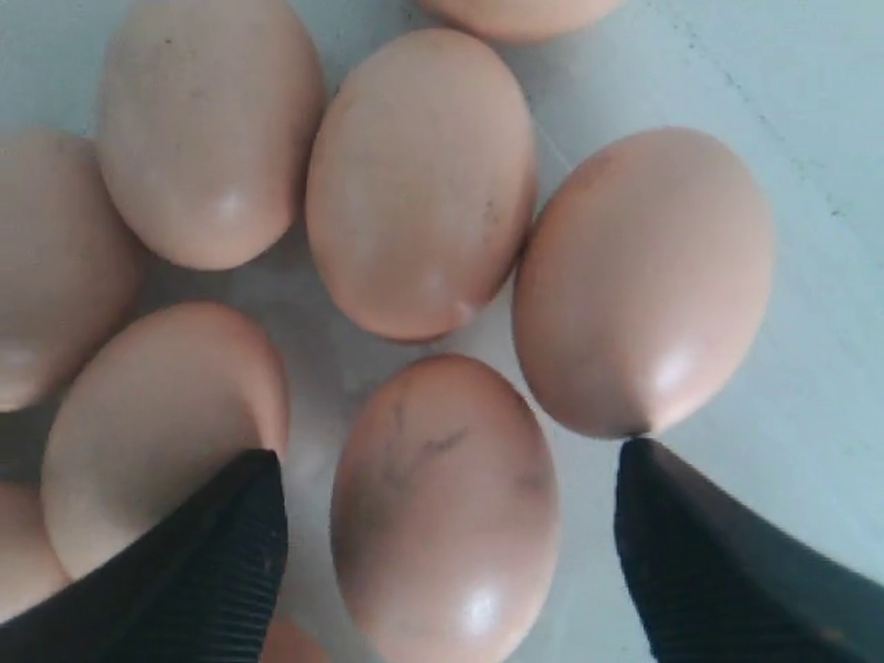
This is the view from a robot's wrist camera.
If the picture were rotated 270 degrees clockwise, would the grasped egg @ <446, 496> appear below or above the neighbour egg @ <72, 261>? above
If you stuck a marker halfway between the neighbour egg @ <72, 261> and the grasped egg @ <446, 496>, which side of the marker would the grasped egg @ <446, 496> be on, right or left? right
